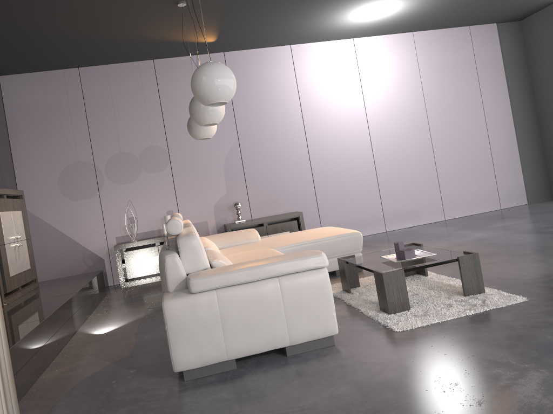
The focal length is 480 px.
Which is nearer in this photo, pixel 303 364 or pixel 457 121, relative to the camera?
pixel 303 364

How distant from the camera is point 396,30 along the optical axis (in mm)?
7287

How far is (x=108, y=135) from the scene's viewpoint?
6.54m

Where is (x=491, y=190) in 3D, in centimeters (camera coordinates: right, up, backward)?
(343, -11, -765)

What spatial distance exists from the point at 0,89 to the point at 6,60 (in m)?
0.69

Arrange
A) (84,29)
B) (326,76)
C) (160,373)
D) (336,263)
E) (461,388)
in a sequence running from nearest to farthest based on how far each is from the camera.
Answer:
(461,388) < (160,373) < (336,263) < (84,29) < (326,76)

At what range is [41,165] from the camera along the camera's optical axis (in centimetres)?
635

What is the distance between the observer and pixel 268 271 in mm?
2617

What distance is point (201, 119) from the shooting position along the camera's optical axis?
3.97 meters

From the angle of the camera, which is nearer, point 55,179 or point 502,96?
point 55,179

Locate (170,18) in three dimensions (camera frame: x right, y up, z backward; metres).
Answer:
(-1.18, 1.84, -5.32)

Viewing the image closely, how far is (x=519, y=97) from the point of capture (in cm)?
785

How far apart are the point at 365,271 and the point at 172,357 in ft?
8.23

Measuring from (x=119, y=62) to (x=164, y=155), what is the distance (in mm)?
1414

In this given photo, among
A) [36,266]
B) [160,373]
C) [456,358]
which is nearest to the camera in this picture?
[456,358]

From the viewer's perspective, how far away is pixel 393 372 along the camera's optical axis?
7.29 feet

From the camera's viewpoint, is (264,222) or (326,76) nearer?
(264,222)

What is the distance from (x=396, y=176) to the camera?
734cm

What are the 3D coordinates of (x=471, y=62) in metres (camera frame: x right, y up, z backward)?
(3.14, 1.95, -7.68)

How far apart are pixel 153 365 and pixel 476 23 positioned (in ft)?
23.5

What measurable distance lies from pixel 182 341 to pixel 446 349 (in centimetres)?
135

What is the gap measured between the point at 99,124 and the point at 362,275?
4163 millimetres

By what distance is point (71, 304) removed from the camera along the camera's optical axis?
161 inches
